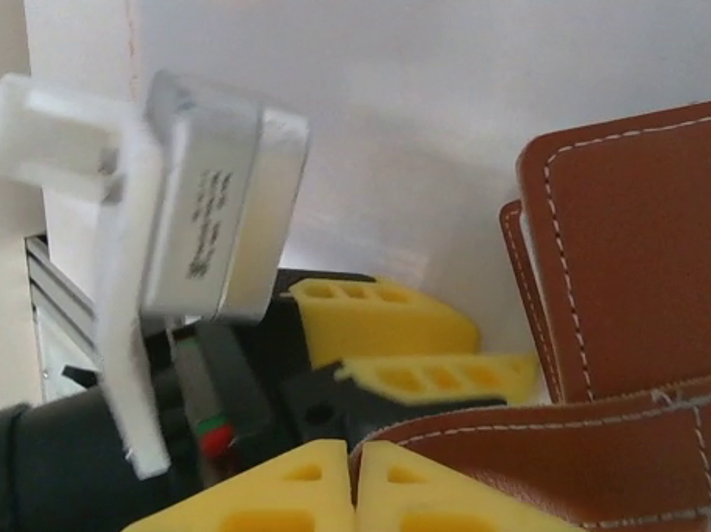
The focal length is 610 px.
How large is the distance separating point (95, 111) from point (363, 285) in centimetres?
10.0

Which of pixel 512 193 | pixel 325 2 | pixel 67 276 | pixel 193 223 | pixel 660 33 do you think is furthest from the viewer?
pixel 67 276

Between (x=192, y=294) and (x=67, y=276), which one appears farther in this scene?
(x=67, y=276)

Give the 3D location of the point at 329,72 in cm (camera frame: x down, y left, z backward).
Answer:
(-7.1, 1.0, -22.1)

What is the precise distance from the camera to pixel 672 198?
11.1 cm

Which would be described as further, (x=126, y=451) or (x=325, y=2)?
(x=325, y=2)

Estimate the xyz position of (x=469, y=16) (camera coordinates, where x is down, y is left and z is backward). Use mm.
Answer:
(-71, -32, -173)

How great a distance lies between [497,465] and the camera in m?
0.11

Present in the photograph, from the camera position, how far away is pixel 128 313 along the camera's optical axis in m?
0.12

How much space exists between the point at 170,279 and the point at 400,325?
0.276ft

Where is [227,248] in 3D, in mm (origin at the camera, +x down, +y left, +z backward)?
(-3, 24, -117)

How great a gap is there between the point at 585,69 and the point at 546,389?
0.264 ft

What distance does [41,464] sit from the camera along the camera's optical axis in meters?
0.13

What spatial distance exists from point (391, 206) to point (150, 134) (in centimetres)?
11.6

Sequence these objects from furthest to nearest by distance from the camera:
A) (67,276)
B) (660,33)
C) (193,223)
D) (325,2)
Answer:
(67,276) > (325,2) > (660,33) > (193,223)

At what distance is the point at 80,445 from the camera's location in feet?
0.43

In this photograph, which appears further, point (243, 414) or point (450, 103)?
point (450, 103)

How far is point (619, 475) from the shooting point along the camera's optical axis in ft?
0.36

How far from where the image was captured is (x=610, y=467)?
11.0cm

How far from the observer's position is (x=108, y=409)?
0.448ft

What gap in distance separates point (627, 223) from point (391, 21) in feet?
0.38

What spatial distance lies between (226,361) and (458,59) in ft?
0.36

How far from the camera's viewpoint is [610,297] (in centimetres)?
11.4
